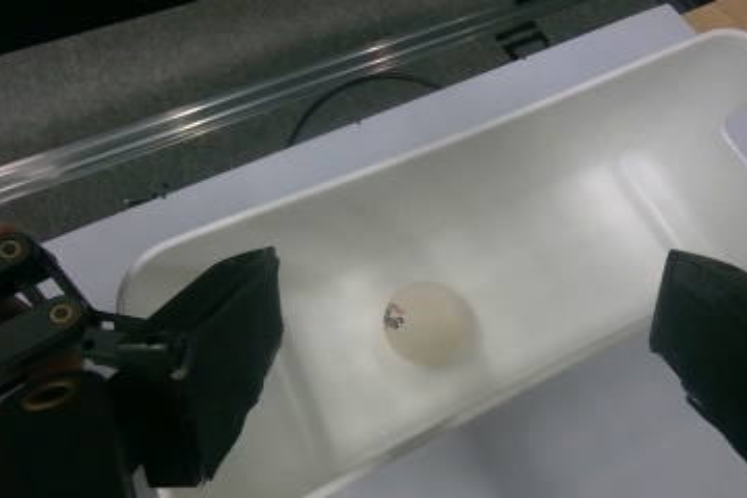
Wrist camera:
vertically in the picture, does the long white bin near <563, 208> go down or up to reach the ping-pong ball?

down

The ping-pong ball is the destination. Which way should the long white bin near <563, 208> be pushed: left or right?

left

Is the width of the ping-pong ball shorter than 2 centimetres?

no

